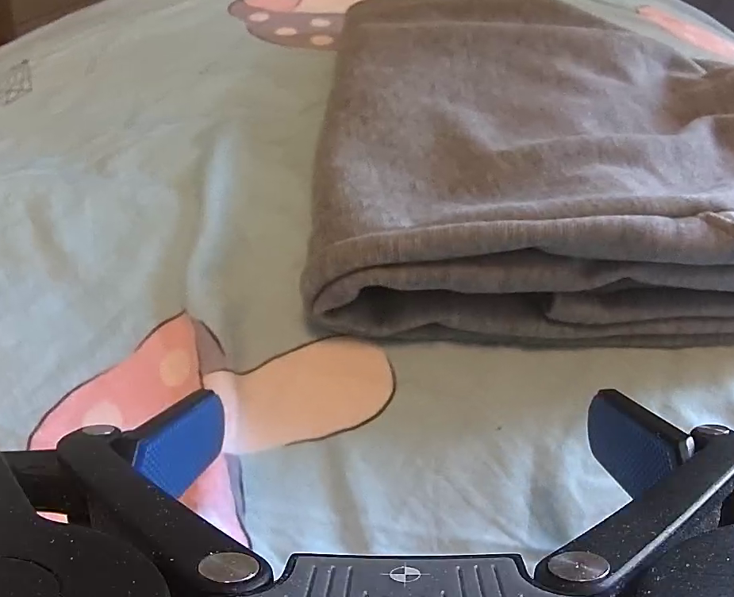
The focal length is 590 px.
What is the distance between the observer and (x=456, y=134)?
0.265 meters

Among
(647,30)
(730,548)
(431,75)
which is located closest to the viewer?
(730,548)

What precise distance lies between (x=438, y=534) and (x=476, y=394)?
0.189 ft

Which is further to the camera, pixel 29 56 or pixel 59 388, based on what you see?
pixel 29 56

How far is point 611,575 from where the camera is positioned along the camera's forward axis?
6.2cm

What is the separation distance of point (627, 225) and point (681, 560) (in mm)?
168

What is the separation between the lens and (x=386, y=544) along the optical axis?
0.179 m

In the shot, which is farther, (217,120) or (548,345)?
(217,120)

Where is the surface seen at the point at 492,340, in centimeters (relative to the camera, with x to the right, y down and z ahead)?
(5.0, 1.7, 23.6)

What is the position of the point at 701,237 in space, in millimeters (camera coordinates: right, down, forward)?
(131, -22, 209)

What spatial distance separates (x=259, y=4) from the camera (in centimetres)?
44.2

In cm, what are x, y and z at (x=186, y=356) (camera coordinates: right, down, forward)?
(-6.8, 2.3, 22.1)

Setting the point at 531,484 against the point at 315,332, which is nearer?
the point at 531,484

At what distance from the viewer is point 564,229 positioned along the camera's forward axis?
0.206 meters

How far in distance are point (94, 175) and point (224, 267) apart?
104 millimetres

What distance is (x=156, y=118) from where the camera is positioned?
0.327m

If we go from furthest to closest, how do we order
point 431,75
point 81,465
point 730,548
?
point 431,75 → point 81,465 → point 730,548

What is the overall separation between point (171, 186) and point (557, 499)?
224 mm

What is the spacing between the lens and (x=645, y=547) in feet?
0.216

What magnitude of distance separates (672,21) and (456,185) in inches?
19.29

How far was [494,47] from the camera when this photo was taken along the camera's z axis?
320mm

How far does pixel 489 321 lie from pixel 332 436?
0.075 metres

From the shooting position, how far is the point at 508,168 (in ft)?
0.809
